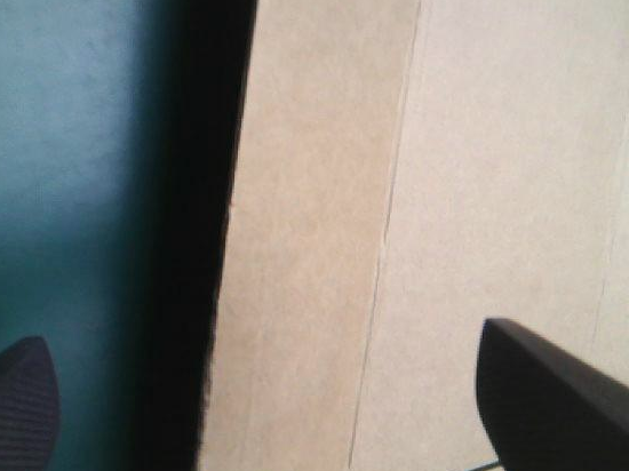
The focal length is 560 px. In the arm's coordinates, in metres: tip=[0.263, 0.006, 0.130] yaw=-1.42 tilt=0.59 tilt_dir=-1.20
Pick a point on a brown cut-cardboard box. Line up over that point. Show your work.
Brown cut-cardboard box: at (431, 174)
Where the gripper would land: (148, 286)
Gap right in the picture: about 0.130 m
Gap up in the picture: about 0.020 m
Picture right, in the arm's axes = (cos(yaw), sin(yaw)) = (cos(-1.42), sin(-1.42)) = (0.150, -0.989)
Picture up, in the arm's axes = (-sin(yaw), cos(yaw)) = (0.989, 0.150)
Move = gap right * picture right + gap up * picture up = 0.130 * (0.150, -0.989) + 0.020 * (0.989, 0.150) = (0.039, -0.126) m
Target = tip + move = (0.263, 0.006) + (0.039, -0.126) = (0.302, -0.120) m
Distance to move = sqrt(0.039^2 + (-0.126)^2) = 0.132 m
Lined up before the move (within 0.02 m)? 0.132 >= 0.02, so no
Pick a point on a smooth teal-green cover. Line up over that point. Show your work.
Smooth teal-green cover: at (30, 74)
Where the gripper would land: (148, 286)
Gap right in the picture: about -0.026 m
Gap up in the picture: about 0.063 m
Picture right, in the arm's axes = (cos(yaw), sin(yaw)) = (cos(-1.42), sin(-1.42)) = (0.150, -0.989)
Picture up, in the arm's axes = (-sin(yaw), cos(yaw)) = (0.989, 0.150)
Move = gap right * picture right + gap up * picture up = -0.026 * (0.150, -0.989) + 0.063 * (0.989, 0.150) = (0.058, 0.035) m
Target = tip + move = (0.263, 0.006) + (0.058, 0.035) = (0.321, 0.041) m
Distance to move = sqrt(0.058^2 + 0.035^2) = 0.068 m
Lined up before the move (within 0.02 m)? 0.068 >= 0.02, so no
